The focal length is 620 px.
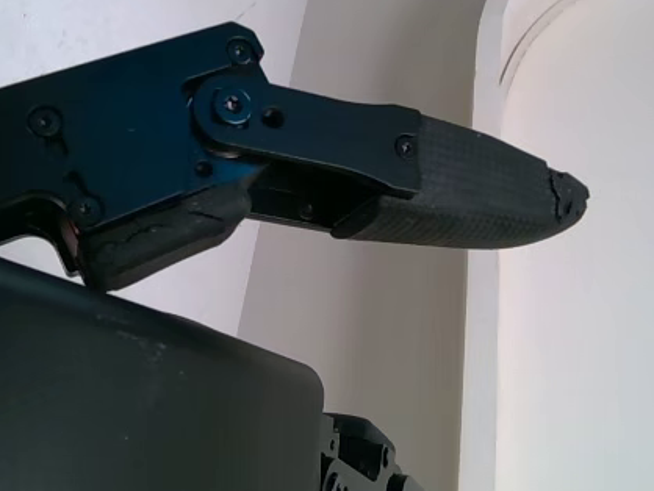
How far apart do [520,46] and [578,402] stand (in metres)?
0.650

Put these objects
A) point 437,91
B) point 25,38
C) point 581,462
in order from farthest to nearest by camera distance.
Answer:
point 437,91, point 581,462, point 25,38

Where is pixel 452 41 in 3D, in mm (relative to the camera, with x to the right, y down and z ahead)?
(229, -374, 1129)

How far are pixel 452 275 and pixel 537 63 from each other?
470 mm

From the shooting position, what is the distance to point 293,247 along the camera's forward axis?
915 mm

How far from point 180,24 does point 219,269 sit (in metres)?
0.245

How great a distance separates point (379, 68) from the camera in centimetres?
113.7

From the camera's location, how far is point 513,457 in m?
0.888

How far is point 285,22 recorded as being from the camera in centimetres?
80.5

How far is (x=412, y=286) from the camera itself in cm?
95.8

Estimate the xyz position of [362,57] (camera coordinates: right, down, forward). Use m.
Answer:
(0.065, -0.355, 1.151)

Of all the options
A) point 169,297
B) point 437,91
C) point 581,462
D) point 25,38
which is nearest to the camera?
point 25,38

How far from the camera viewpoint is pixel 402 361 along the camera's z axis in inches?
36.43

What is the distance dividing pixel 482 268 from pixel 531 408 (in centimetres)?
23.0

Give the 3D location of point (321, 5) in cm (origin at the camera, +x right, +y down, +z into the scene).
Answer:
(-1.1, -47.4, 119.6)

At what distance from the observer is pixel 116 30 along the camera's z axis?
0.407 m

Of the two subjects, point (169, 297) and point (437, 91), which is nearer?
point (169, 297)

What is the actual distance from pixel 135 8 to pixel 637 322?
0.807 meters

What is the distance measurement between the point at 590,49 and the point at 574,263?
42.6 cm

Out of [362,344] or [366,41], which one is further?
[366,41]

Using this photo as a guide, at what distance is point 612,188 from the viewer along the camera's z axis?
39.63 inches

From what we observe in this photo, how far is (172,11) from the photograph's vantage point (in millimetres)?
490
